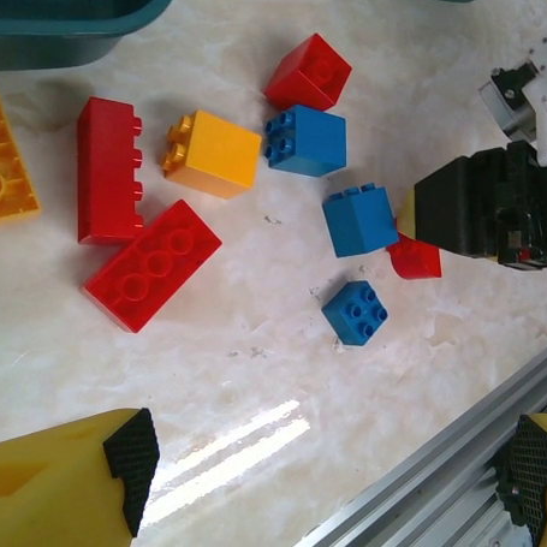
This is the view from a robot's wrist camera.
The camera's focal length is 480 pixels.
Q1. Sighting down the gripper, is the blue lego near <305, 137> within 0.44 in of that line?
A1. Nope

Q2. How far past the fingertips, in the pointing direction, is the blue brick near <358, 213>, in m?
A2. 0.22 m

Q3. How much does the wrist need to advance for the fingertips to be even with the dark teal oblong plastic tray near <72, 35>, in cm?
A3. 12 cm

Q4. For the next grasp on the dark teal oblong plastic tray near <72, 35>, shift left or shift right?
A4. Left

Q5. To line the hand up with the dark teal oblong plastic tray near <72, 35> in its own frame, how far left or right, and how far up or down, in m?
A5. 0.10 m to the left and 0.07 m up

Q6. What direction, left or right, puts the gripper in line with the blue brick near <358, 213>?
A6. Right

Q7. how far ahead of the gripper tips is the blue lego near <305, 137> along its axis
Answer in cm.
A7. 22 cm

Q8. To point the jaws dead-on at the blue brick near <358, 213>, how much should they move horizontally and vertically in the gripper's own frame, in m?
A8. 0.02 m to the right and 0.03 m down

